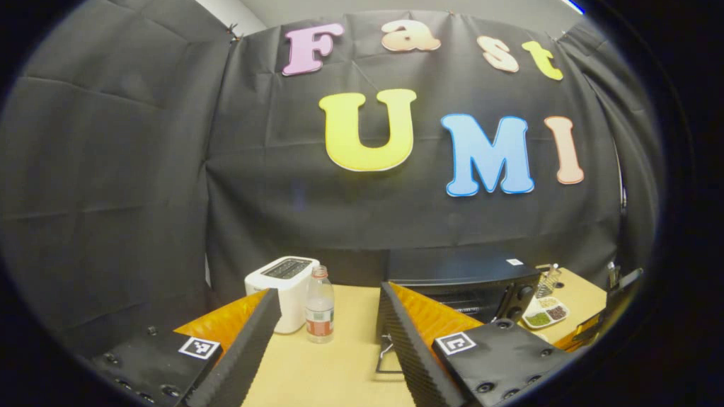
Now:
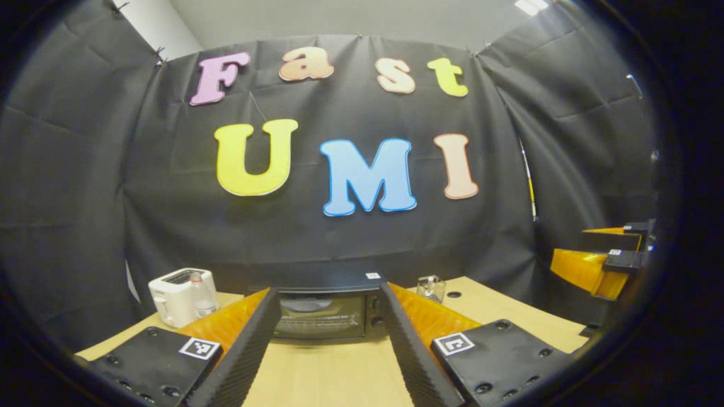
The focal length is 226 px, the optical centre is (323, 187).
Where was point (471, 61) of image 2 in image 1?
[555, 46]
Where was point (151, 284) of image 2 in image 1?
[249, 278]
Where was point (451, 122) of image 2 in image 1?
[555, 104]
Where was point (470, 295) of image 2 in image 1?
[570, 286]
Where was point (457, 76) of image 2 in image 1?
[550, 59]
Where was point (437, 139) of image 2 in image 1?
[547, 121]
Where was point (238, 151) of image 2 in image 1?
[350, 121]
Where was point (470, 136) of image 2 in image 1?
[573, 120]
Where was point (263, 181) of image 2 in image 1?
[383, 155]
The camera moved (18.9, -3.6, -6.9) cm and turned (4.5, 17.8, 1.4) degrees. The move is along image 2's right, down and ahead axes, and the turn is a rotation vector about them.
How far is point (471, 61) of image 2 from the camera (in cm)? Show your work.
Match in image 1: (555, 46)
Lens distortion: too large to triangulate
Estimated depth ≈ 90.9 cm
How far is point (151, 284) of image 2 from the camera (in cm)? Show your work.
Match in image 1: (249, 278)
Lens distortion: too large to triangulate
Estimated depth ≈ 44.7 cm
